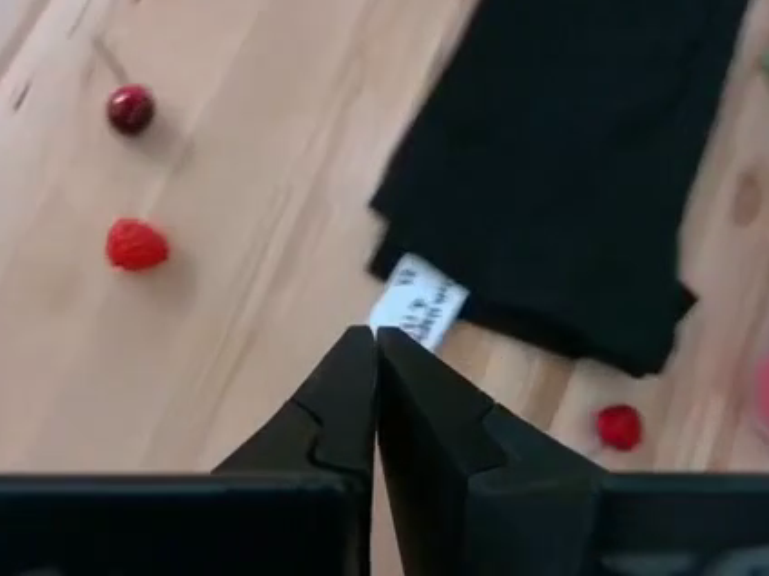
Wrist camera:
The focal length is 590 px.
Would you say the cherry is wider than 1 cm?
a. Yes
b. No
a
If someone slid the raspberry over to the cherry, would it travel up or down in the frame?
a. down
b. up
b
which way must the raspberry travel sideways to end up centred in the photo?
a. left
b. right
b
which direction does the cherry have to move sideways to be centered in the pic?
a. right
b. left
a
